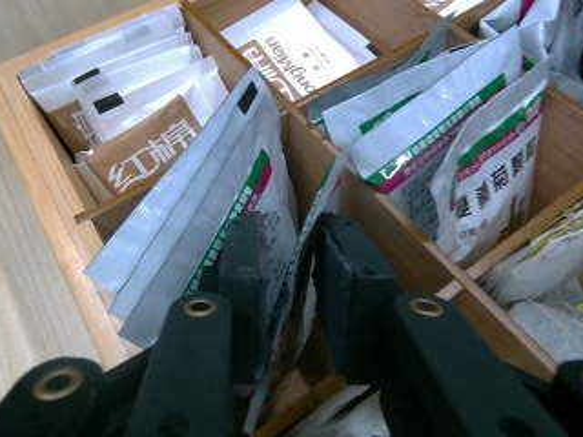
camera proximity the point at (563, 230) vs the point at (354, 366): The point at (354, 366)
the point at (403, 326) depth from viewpoint: 6.5 cm
more remote of the point at (323, 401) and the point at (562, 306): The point at (562, 306)
the point at (164, 204) camera distance: 9.0 cm
distance camera to the point at (2, 132): 11.7 cm
3D distance between the point at (563, 230) and the point at (562, 306): 3.9 cm
distance from the point at (164, 204) to the point at (323, 401): 5.9 cm
